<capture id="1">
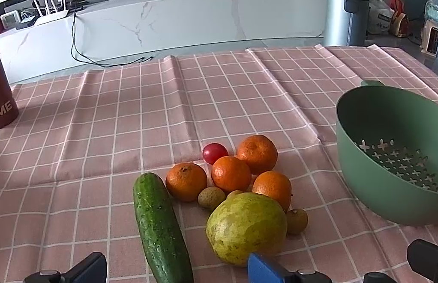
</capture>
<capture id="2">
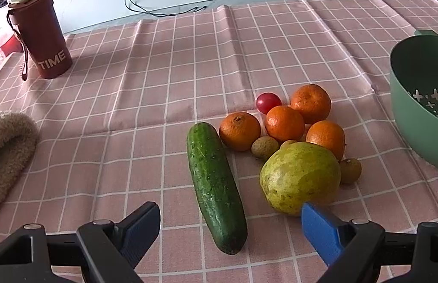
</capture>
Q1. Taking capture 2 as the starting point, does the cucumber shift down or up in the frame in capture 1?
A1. down

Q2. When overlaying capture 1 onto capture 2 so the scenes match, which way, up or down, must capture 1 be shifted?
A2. up

